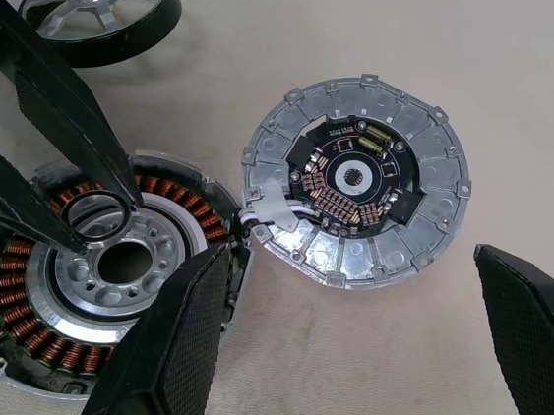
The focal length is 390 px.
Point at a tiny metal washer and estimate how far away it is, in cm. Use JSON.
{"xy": [372, 156], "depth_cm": 16.2}
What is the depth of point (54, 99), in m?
0.116
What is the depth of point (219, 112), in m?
0.224
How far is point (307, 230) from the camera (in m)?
0.150
